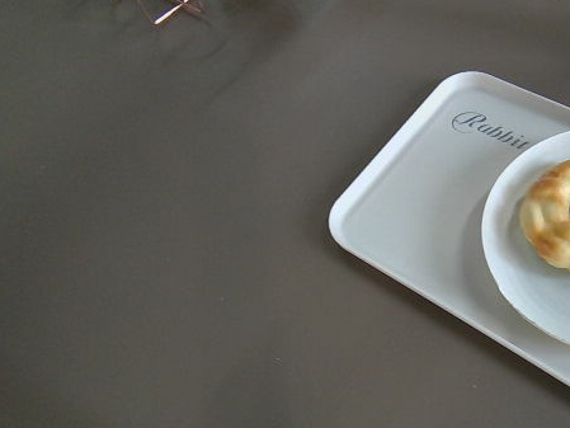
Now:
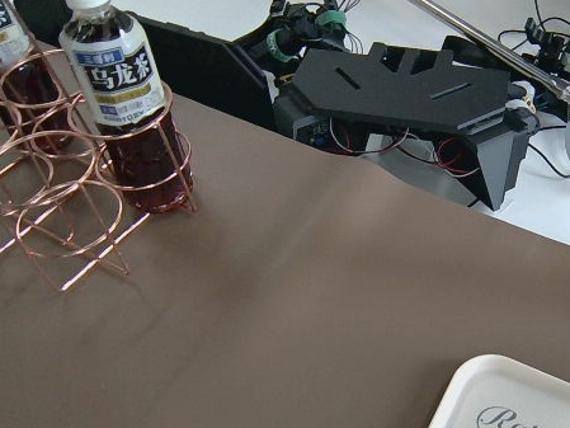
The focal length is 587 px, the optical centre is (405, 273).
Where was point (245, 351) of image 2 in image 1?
[282, 68]
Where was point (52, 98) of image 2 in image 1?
out of view
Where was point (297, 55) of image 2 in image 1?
out of view
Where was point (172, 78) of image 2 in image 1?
out of view
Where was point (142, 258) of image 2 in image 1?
[215, 5]
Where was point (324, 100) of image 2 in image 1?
out of view
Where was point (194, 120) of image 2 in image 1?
out of view
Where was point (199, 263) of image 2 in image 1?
[257, 8]
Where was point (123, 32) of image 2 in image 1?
out of view
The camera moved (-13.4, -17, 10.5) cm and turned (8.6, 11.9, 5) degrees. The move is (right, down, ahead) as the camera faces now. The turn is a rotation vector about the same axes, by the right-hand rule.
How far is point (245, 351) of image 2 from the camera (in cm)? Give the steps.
Match in image 1: (282, 68)
Lens distortion: small
With the camera's turn undone = (282, 68) rotated by (-8.6, -11.9, -5) degrees = (140, 169)
Disparity in y = 169 − 351 = -182 px
Pixels from centre = 169 − 273 = -104 px
Depth = (focal length × move down − pixels from centre × move ahead) / disparity = (587 × (-17) − (-104) × 10.5) / (-182) = (-9979 − (-1092)) / (-182) = -8887 / (-182) = 48.8 cm
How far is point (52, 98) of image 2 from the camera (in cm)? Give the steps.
Match in image 1: out of view, so can't triangulate
Depth by eye ≈ 60.7 cm
